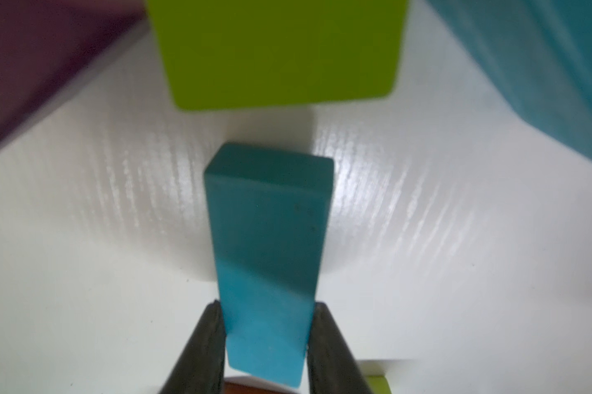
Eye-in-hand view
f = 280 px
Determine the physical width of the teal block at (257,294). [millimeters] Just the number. 28
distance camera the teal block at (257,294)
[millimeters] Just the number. 80
